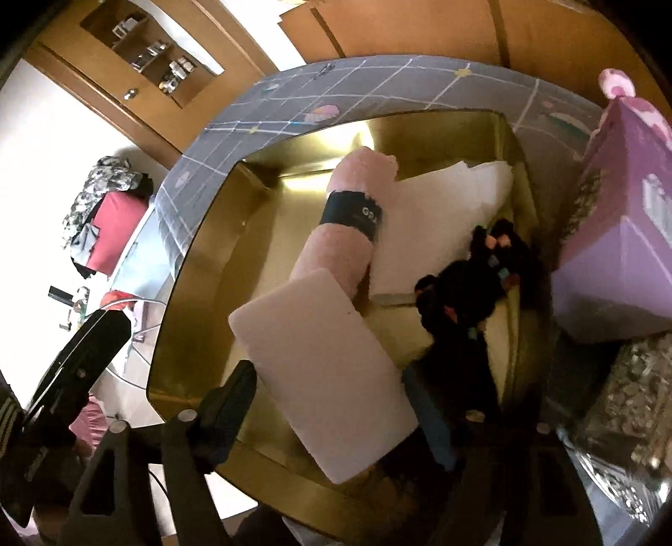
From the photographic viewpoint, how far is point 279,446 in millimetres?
168

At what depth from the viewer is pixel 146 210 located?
42.39 inches

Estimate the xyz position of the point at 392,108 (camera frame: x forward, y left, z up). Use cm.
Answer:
(24.6, -7.4, 22.1)

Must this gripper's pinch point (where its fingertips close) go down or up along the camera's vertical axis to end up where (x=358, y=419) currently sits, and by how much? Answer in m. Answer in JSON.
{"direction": "down", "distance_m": 0.023}

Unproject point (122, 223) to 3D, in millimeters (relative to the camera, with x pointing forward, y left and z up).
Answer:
(977, 1073, 360)

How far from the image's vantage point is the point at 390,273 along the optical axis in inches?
6.28

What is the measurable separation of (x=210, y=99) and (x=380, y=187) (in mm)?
1761

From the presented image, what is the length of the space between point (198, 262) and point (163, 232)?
29.3 centimetres

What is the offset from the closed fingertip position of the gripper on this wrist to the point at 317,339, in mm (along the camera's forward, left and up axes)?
(-11, 7, 15)

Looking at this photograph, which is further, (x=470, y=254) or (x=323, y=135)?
(x=323, y=135)

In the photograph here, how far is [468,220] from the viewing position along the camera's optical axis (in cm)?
14.4

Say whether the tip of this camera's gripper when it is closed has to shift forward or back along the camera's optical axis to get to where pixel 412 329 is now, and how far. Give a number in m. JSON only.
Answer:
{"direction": "forward", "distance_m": 0.028}

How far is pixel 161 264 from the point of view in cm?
132.4

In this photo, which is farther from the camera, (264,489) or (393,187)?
(393,187)

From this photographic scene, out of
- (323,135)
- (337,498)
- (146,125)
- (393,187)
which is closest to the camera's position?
(337,498)

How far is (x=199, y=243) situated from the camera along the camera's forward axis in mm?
236

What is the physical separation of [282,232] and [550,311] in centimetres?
22.8

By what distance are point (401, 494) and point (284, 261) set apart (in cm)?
20.8

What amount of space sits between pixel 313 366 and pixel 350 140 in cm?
19.6

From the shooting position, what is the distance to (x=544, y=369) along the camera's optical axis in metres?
0.079

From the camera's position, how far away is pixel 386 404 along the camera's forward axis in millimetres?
113

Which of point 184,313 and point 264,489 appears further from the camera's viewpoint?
point 184,313

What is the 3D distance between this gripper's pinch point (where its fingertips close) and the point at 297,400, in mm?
28

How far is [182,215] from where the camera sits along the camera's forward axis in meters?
0.389

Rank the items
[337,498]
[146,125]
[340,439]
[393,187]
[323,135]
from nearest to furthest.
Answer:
[340,439] < [337,498] < [393,187] < [323,135] < [146,125]

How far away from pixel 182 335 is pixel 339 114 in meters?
0.329

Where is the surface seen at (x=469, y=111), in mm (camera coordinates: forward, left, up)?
(136, -103, 135)
